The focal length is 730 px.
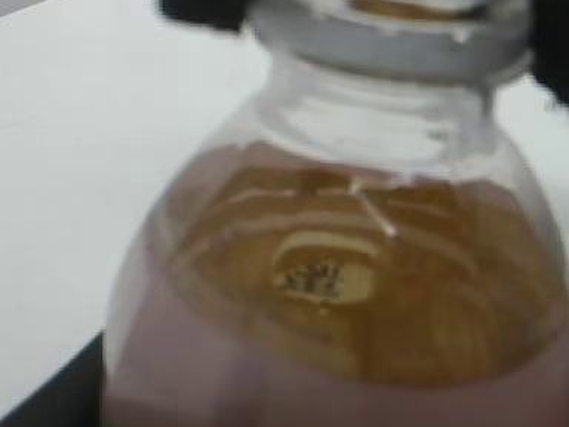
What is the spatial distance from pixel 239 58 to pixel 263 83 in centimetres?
6.2

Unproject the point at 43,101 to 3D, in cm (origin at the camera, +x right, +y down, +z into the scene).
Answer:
(-15.2, -7.1, 46.8)

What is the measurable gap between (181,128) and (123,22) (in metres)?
0.194

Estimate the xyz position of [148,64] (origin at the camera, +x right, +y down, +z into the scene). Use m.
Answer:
(-0.098, -0.108, 0.526)

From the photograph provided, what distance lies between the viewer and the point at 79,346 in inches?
11.57

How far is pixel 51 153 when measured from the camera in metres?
0.414

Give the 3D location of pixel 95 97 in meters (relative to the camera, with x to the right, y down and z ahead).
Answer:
(-0.123, -0.076, 0.478)

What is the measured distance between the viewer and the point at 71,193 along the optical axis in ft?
1.255

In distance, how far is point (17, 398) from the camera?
27.2 cm

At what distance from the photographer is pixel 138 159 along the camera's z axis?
0.414 metres

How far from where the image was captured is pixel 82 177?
395 millimetres

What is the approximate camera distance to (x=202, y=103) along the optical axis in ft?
1.564

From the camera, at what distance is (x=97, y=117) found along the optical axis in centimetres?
45.4

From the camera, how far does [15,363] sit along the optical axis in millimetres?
284
